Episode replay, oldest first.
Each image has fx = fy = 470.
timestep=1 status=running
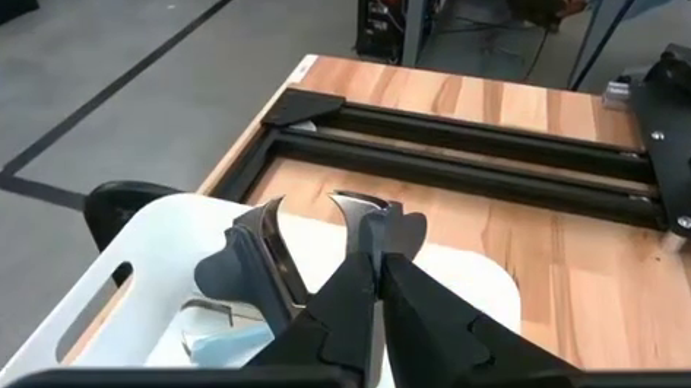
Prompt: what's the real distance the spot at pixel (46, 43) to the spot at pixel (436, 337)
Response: 306.0cm

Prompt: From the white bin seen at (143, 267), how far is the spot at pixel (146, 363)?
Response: 5.6cm

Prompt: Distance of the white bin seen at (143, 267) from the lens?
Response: 25.1cm

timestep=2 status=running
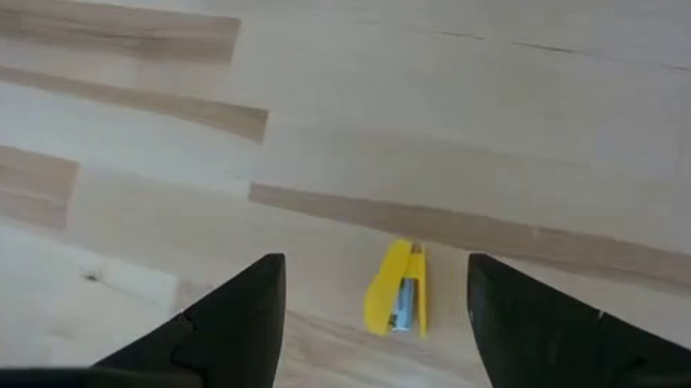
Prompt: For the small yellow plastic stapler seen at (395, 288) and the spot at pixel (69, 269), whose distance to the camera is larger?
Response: the spot at pixel (69, 269)

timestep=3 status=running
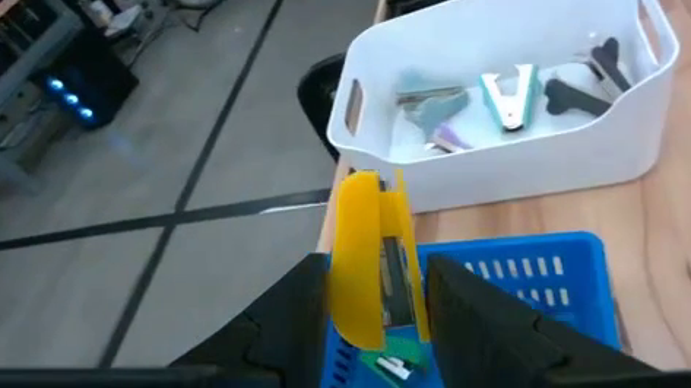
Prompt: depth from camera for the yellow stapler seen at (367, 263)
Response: 10.3cm

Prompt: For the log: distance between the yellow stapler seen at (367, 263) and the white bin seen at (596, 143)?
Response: 21.0cm

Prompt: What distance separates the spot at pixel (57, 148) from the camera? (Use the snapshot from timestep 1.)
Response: 181.3cm

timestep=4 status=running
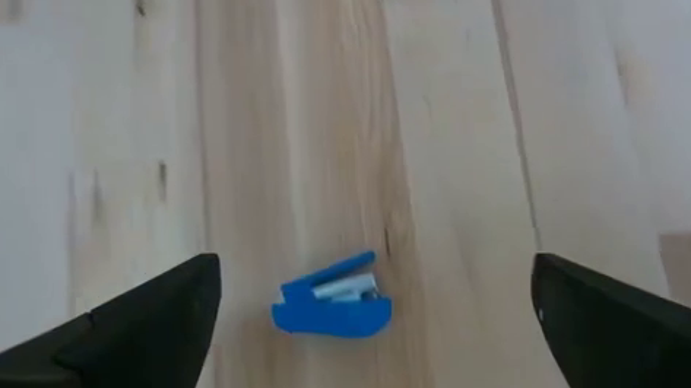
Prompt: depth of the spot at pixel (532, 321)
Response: 17.0cm

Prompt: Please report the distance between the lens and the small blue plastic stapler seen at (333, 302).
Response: 15.6cm

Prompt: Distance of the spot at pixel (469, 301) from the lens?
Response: 17.2cm

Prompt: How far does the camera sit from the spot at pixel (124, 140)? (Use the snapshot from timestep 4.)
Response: 18.6cm

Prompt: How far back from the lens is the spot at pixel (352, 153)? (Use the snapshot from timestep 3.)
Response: 29.8cm

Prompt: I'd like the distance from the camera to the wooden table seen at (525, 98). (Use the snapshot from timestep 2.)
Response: 20.1cm

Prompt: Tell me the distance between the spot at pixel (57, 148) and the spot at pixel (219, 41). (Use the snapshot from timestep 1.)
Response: 106.0cm

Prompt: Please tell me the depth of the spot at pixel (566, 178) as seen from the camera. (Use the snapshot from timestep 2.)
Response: 19.4cm

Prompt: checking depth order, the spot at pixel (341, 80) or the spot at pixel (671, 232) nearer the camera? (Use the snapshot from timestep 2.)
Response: the spot at pixel (671, 232)

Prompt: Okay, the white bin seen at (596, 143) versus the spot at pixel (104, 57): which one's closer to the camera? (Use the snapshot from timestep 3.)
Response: the white bin seen at (596, 143)

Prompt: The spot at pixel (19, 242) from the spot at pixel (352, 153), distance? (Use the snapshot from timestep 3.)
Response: 289.2cm

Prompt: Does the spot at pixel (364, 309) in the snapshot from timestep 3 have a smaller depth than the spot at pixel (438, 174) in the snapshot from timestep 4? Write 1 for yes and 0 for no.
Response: 1

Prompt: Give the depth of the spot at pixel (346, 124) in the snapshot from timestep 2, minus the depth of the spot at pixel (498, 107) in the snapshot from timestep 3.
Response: -12.7cm

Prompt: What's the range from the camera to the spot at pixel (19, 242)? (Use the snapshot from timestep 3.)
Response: 254.5cm

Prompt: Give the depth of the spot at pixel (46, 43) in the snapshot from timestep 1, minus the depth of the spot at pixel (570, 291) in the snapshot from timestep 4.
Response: 241.7cm

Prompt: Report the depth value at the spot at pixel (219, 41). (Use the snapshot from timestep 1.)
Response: 252.7cm

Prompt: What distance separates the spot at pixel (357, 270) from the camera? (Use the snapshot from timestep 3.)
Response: 10.3cm

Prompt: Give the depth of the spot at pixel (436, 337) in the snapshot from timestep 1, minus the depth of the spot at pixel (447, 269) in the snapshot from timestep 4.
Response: -10.6cm

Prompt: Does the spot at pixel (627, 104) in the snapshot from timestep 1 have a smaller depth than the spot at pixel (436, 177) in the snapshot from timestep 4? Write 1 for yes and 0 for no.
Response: 0

